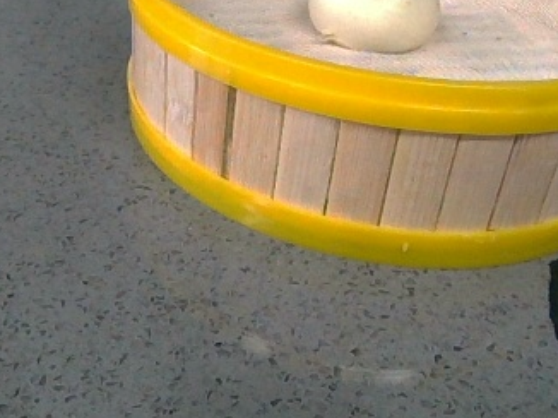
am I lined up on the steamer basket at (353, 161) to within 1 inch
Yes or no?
no
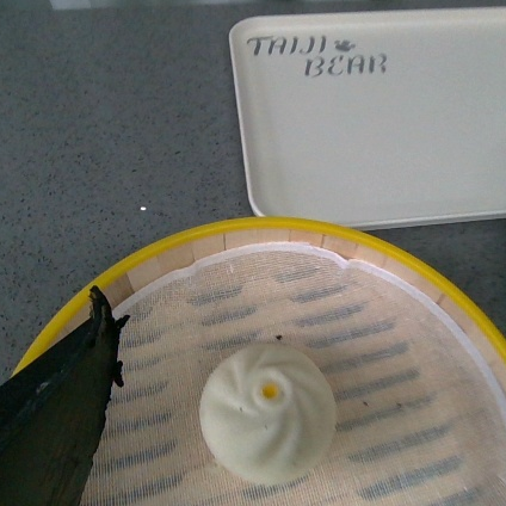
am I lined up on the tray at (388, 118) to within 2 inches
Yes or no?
no
